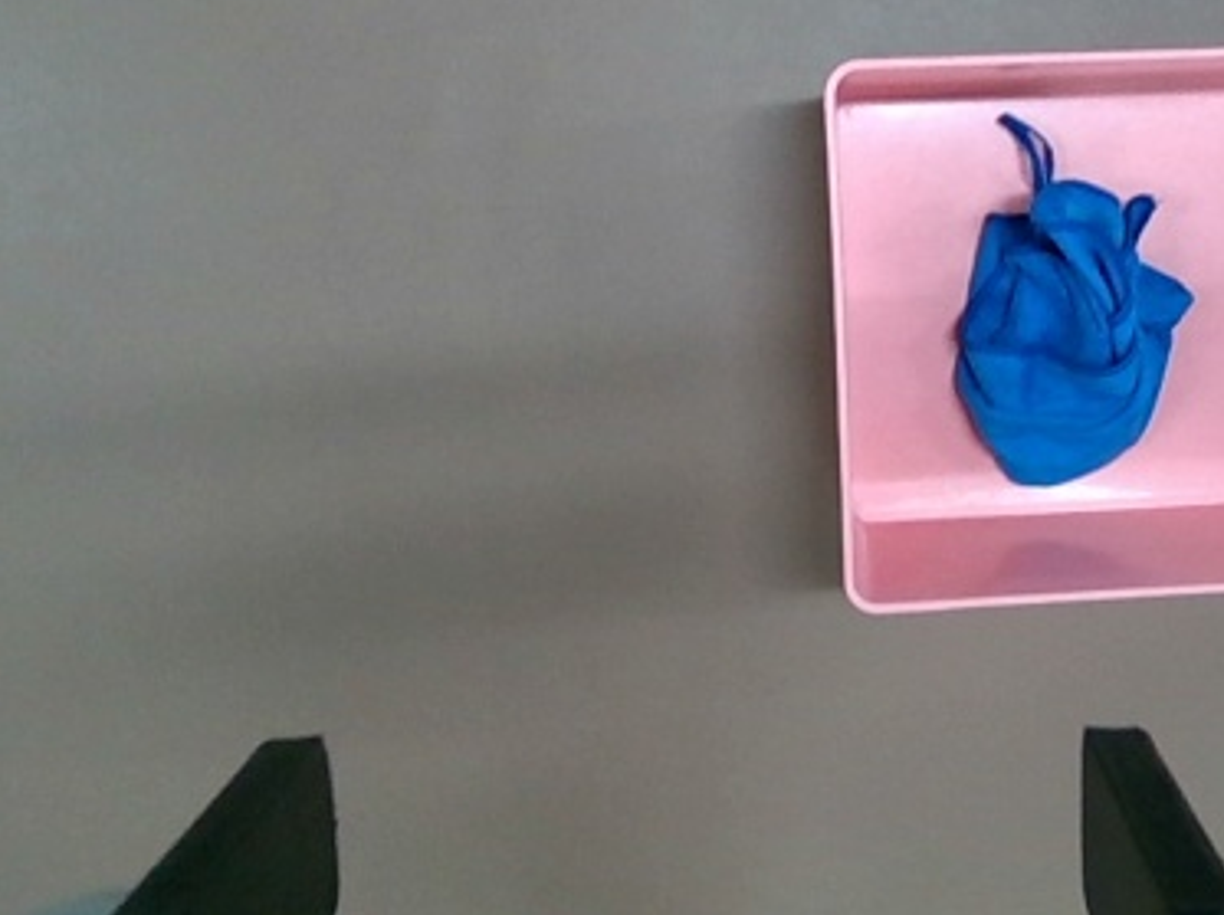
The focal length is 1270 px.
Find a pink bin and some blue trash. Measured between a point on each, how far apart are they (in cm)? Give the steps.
Pink bin: at (884, 339), depth ≈ 64.4 cm
Blue trash: at (1064, 349), depth ≈ 61.6 cm
Gap across the image ≈ 8.6 cm
Depth gap = 64.4 - 61.6 = 2.8 cm
Distance = √(gap across the image² + depth gap²) = √(8.6² + 2.8²) = 9.0 cm
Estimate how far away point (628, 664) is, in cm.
66.3
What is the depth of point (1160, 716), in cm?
67.2
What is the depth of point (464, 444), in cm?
64.6
